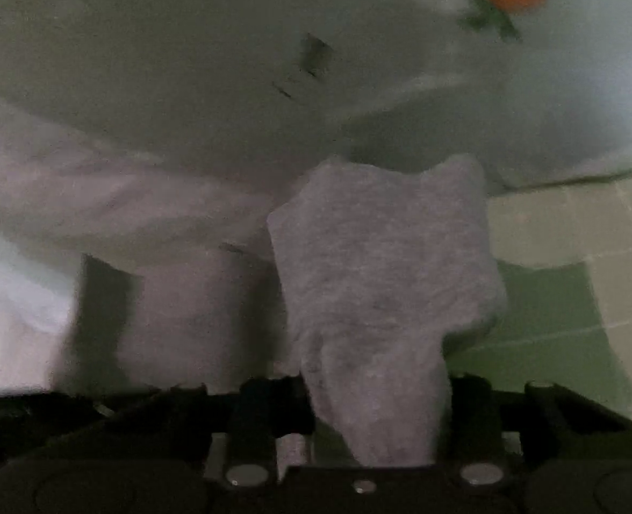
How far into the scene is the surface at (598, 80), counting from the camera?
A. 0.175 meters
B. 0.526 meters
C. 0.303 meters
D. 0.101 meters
A. 0.175 meters
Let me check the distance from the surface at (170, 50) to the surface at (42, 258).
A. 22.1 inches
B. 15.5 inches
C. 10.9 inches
B. 15.5 inches
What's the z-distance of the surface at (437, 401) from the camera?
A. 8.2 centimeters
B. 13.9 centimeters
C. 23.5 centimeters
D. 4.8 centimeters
A. 8.2 centimeters
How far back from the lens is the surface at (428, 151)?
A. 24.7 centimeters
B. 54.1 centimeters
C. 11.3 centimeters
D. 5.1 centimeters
A. 24.7 centimeters
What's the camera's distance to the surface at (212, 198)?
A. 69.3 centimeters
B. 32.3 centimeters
B. 32.3 centimeters
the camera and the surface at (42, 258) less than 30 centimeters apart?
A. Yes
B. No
B. No
